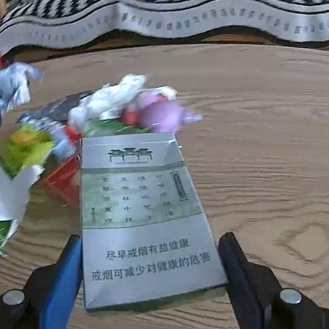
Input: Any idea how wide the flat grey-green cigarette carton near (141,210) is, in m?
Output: 0.052 m
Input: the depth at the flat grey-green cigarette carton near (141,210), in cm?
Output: 12.2 cm
